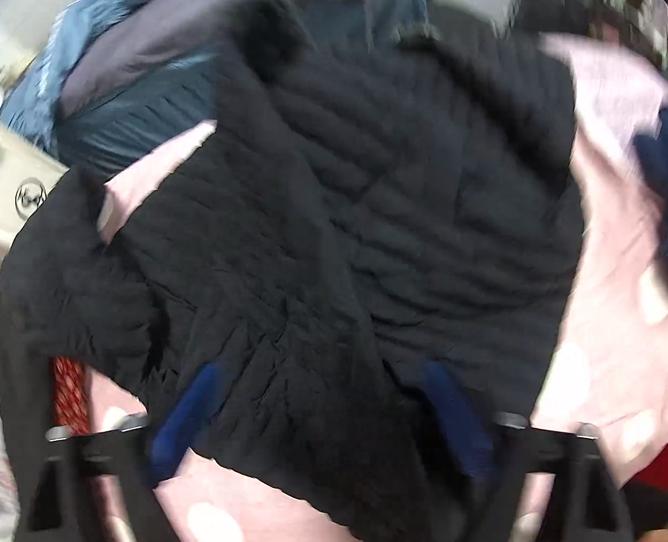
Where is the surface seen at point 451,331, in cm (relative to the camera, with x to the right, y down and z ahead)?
(9.8, 5.0, 23.0)

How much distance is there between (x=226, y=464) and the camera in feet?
0.65

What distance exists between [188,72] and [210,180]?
79.2 cm

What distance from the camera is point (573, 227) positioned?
0.21 metres

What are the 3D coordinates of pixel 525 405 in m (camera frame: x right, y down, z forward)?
(0.171, 0.116, 0.200)

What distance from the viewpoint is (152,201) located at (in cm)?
27.4

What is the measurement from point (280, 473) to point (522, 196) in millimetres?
320

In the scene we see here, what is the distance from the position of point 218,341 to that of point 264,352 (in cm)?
4.1

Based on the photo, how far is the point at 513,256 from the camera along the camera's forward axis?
221 millimetres

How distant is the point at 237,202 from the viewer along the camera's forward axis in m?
0.26

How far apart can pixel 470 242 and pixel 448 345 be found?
8.8 cm

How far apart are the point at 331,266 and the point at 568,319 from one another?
273 millimetres

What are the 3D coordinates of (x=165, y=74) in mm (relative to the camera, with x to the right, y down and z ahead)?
(-551, -664, 705)

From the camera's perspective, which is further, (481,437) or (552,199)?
(552,199)

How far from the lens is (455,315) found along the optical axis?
9.07 inches

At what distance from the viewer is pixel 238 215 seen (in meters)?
0.26

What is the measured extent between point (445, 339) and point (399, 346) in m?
0.04

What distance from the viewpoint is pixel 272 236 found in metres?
0.25

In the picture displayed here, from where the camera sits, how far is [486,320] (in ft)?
0.75

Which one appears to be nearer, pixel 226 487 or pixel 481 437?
pixel 481 437
